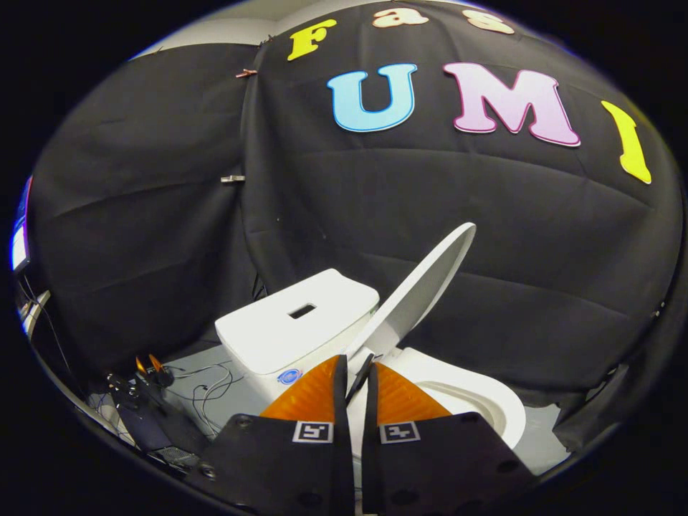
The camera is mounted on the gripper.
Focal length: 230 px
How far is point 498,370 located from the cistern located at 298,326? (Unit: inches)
About 30 inches, straight-line.
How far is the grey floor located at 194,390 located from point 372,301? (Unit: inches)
About 43 inches, straight-line.
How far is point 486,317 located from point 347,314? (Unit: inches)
About 19 inches, straight-line.
